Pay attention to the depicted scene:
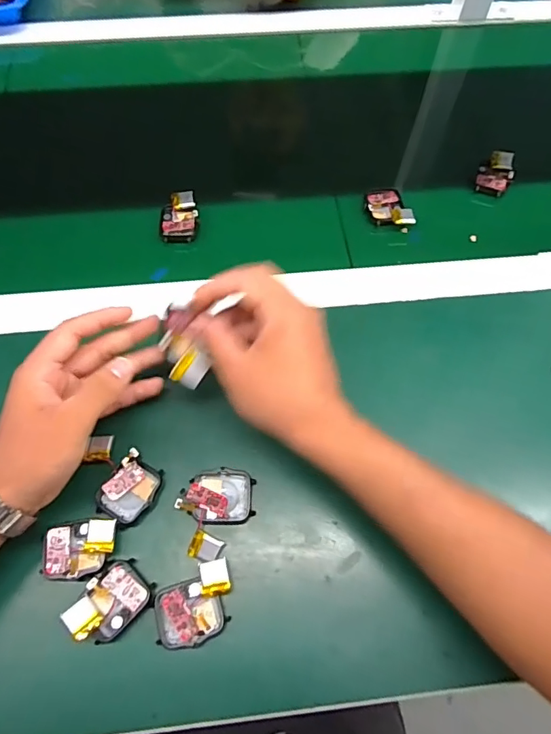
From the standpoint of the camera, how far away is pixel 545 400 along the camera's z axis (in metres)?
0.402

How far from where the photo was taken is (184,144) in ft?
3.685

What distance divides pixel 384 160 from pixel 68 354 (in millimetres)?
997

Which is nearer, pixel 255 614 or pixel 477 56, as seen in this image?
pixel 255 614

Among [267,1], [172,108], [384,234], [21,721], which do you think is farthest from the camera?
[172,108]

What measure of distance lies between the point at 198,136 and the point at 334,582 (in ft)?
3.452

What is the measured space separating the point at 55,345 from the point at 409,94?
0.995 metres

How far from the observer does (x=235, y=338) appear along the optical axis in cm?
31.6

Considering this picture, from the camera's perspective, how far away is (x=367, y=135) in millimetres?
1079

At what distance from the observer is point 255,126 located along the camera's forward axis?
106.6cm

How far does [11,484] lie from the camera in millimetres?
289

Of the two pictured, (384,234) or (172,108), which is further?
(172,108)

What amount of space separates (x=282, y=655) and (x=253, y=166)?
105.5 cm

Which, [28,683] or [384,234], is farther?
[384,234]

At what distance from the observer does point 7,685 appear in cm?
31.5

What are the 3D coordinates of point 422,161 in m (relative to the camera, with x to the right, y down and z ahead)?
(0.258, -0.364, 0.834)

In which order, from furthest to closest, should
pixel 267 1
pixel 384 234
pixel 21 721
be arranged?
pixel 267 1 > pixel 384 234 > pixel 21 721

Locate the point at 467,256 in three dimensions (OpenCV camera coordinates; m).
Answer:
(0.192, -0.111, 0.474)

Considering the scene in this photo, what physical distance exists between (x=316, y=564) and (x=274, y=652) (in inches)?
2.45

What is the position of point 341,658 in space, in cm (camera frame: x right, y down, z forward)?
(4.3, 19.2, 31.6)

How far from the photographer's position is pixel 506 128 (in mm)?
696

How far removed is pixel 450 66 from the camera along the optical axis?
0.693 m

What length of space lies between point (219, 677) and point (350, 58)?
112.5 centimetres
